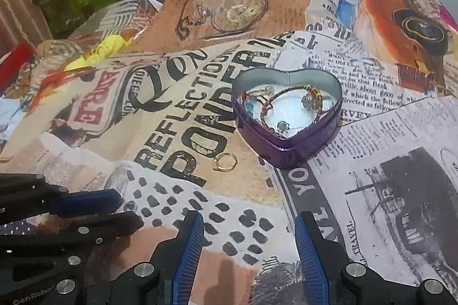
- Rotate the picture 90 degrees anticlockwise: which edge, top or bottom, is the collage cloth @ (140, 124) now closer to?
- Bottom.
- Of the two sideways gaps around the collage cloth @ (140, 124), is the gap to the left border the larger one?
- No.
